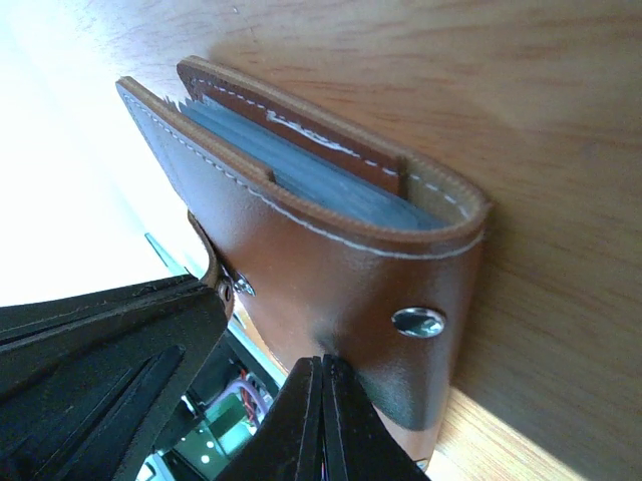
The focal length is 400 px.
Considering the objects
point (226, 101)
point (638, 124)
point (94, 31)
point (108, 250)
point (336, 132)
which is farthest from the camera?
point (108, 250)

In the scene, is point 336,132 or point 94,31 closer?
point 336,132

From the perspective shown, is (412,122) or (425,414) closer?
(412,122)

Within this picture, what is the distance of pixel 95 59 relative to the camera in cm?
16.8

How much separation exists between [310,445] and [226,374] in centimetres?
41.6

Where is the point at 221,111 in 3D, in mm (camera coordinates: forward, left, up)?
(76, 19, 24)

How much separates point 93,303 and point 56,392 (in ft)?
0.075

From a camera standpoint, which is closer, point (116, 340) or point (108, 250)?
point (116, 340)

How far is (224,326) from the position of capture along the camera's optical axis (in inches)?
4.38

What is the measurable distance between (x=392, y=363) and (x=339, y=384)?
0.016m

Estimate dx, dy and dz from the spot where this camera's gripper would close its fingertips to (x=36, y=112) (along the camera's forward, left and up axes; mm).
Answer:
(436, 384, 204)

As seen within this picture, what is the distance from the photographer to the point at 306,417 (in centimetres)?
6.6

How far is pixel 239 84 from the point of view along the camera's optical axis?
0.066 metres

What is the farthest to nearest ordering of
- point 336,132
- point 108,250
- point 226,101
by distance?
point 108,250 → point 226,101 → point 336,132

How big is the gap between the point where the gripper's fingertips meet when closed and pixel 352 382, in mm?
20

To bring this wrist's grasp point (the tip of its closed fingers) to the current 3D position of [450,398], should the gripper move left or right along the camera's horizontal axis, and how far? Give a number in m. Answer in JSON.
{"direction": "right", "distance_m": 0.028}

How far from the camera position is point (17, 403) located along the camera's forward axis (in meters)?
0.066

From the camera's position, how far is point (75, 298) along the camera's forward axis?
0.091m

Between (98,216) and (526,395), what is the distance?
27.11 inches

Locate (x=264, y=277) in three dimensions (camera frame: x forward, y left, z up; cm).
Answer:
(9.0, 1.2, -0.9)

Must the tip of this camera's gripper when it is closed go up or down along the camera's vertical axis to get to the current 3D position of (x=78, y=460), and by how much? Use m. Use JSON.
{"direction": "down", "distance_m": 0.019}

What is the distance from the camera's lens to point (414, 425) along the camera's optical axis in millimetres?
83

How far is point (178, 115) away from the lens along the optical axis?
2.81 inches

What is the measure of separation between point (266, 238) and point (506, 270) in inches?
1.57

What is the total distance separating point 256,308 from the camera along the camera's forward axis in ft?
0.408

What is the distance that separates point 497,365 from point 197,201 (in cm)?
7.1

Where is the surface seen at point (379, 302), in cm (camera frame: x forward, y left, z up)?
(5.4, -0.8, -0.9)
